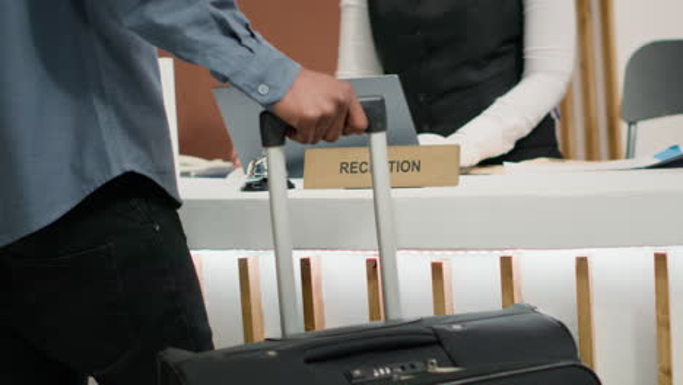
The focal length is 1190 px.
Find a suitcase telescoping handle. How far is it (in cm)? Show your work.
Pixel: (283, 222)
Endpoints: (301, 330), (362, 99)
Size in pixels = sqrt((362 - 301)^2 + (330 - 99)^2) = 239 px
Real size: about 37.7 cm
Depth = focal length * real size / size in pixels = 1190 * 37.7 / 239 = 187.7 cm
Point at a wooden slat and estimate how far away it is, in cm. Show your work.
Pixel: (585, 311)
Endpoints: (583, 257), (588, 366)
Size in pixels = sqrt((588 - 583)^2 + (366 - 257)^2) = 109 px
Real size: about 21.8 cm
Depth = focal length * real size / size in pixels = 1190 * 21.8 / 109 = 238.0 cm
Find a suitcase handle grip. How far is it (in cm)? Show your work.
Pixel: (368, 346)
Endpoints: (304, 356), (435, 337)
Size in pixels = sqrt((435 - 304)^2 + (356 - 337)^2) = 132 px
Real size: about 19.0 cm
Depth = focal length * real size / size in pixels = 1190 * 19.0 / 132 = 171.3 cm
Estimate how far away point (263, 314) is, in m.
2.600
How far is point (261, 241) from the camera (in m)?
2.449
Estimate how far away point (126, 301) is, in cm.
186.6
